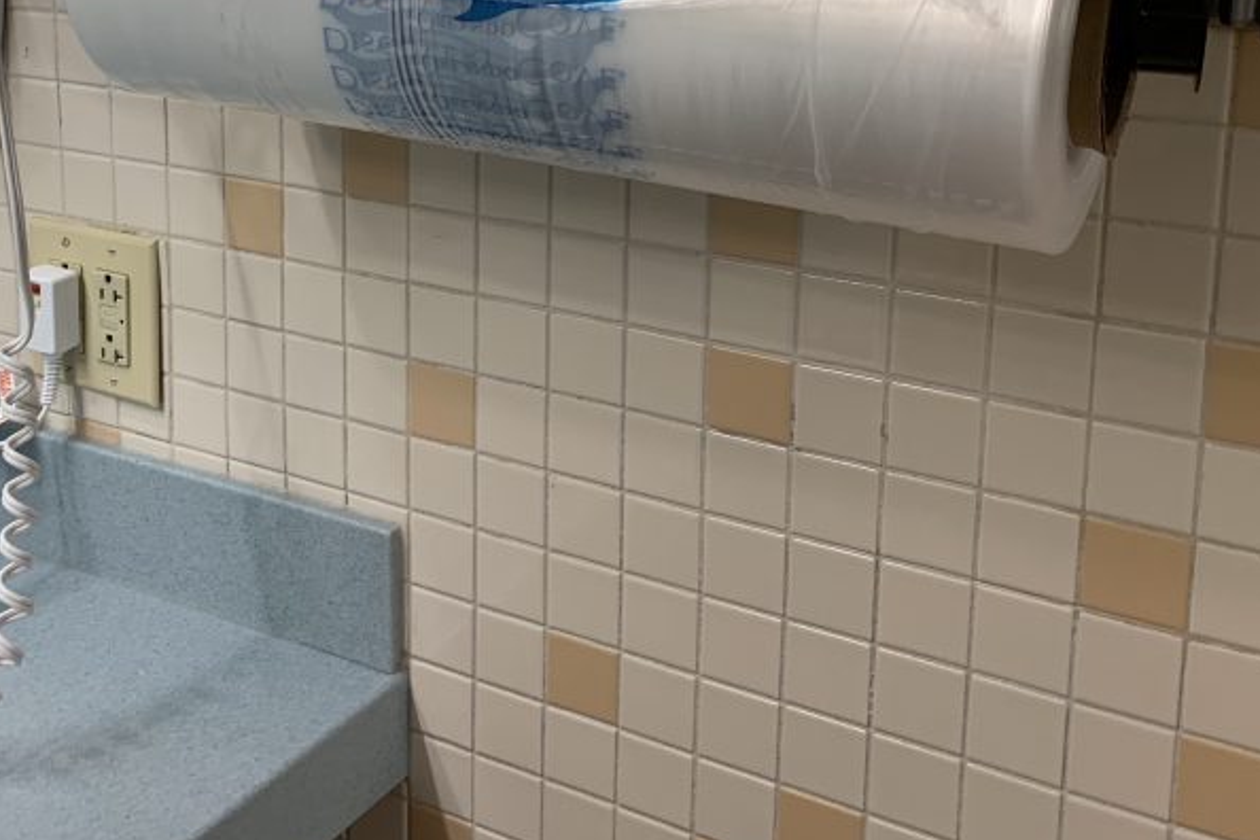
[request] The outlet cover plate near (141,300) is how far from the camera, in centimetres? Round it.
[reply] About 142 centimetres.
